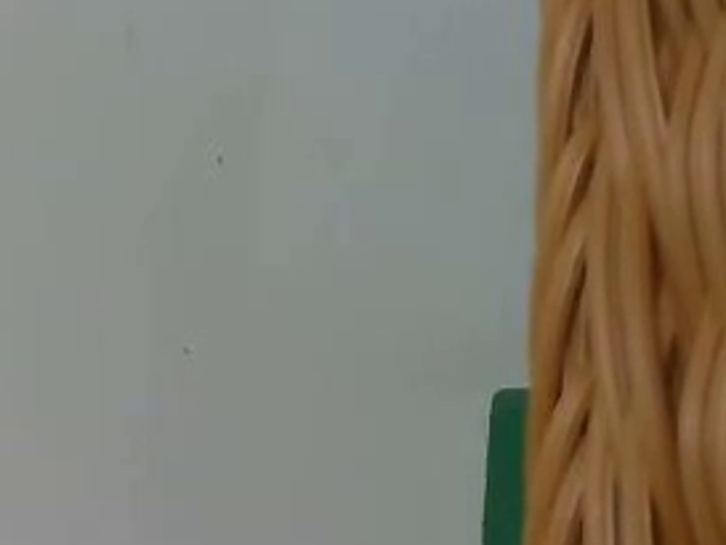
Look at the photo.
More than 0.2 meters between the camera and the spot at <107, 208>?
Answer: yes
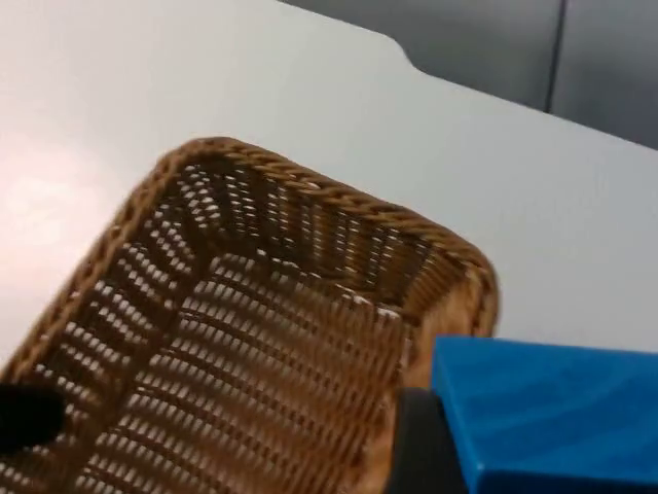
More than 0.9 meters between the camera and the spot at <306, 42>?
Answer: no
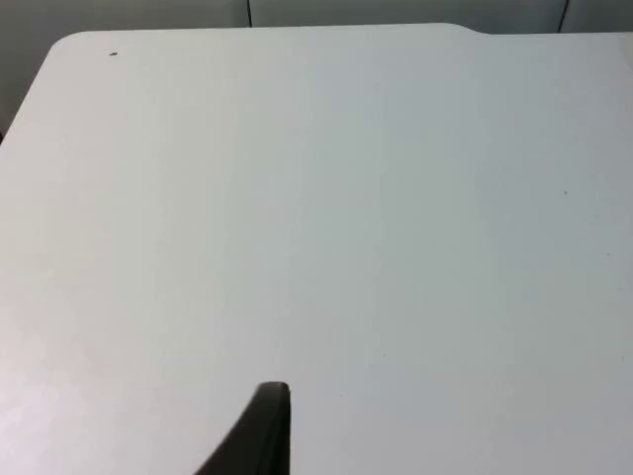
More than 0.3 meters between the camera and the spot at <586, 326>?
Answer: yes
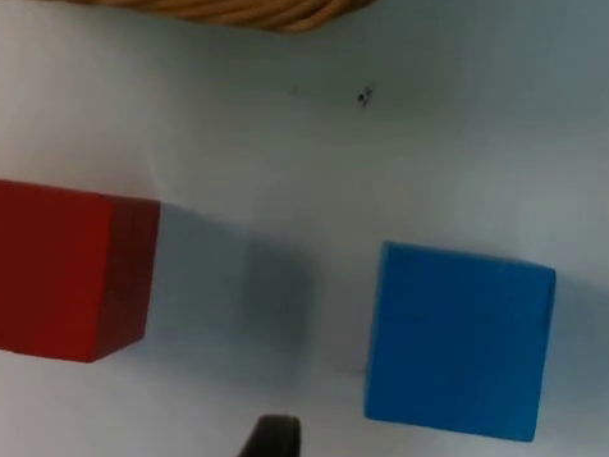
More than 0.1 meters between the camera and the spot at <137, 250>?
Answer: yes
